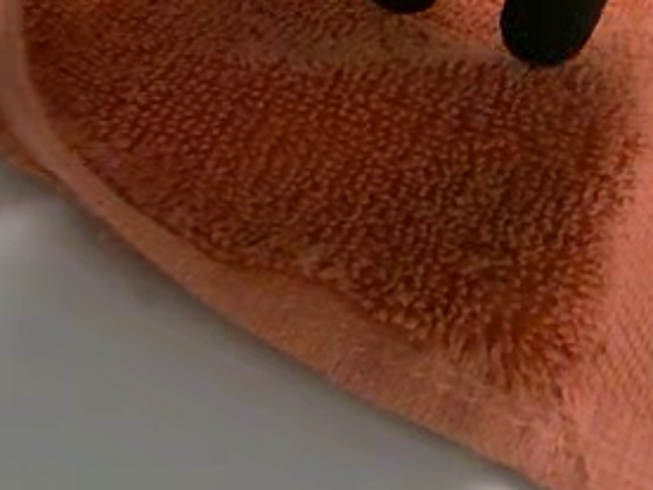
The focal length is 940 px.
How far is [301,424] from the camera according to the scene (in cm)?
11.2

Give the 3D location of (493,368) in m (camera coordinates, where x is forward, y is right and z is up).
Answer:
(0.122, 0.020, -0.015)

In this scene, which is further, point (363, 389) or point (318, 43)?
point (318, 43)

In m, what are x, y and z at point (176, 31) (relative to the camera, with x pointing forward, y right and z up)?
(0.148, -0.024, 0.035)

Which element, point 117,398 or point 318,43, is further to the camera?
point 318,43

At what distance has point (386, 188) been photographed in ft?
0.452

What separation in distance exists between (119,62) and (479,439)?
74 millimetres

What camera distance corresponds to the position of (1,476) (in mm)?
99

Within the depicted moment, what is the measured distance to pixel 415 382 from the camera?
0.118 meters

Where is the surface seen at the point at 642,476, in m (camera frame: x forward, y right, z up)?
(0.120, 0.037, -0.027)

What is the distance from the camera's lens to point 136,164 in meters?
0.127

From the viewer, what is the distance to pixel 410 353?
0.394 ft

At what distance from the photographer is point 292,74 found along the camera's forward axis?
0.488 feet

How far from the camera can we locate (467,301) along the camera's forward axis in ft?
0.417

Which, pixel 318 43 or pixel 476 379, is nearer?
pixel 476 379

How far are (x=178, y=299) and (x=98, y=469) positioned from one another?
0.023 meters

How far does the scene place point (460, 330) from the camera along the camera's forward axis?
12.4 centimetres

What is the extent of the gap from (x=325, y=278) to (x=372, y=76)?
0.146ft

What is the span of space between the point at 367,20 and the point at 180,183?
0.056 metres

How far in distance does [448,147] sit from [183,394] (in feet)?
0.198

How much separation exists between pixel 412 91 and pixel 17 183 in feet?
0.218
